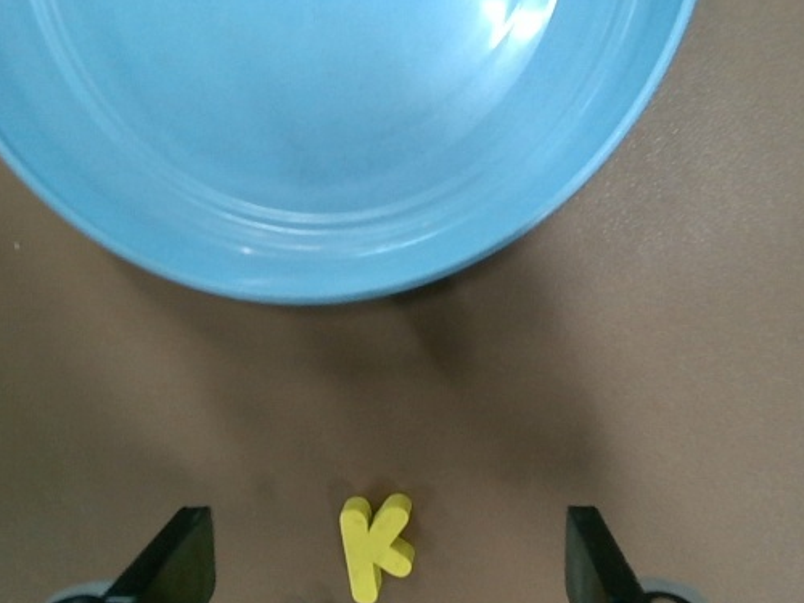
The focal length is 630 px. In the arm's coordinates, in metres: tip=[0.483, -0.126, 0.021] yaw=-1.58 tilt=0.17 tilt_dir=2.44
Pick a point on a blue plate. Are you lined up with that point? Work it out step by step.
Blue plate: at (314, 87)
Going straight down, the gripper lands at: (407, 463)
Offset right in the image ≈ -0.024 m
Offset up in the image ≈ 0.113 m
Image right, in the arm's axes = (cos(yaw), sin(yaw)) = (cos(-1.58), sin(-1.58)) = (-0.009, -1.000)
Image up, in the arm's axes = (-sin(yaw), cos(yaw)) = (1.000, -0.009)
Move = offset right × image right + offset up × image up = -0.024 × (-0.009, -1.000) + 0.113 × (1.000, -0.009) = (0.113, 0.023) m
New position = tip + move = (0.483, -0.126) + (0.113, 0.023) = (0.596, -0.103) m
Distance to move = √(0.113² + 0.023²) = 0.115 m
Lined up (within 0.02 m)? 0.115 ≥ 0.02, so no
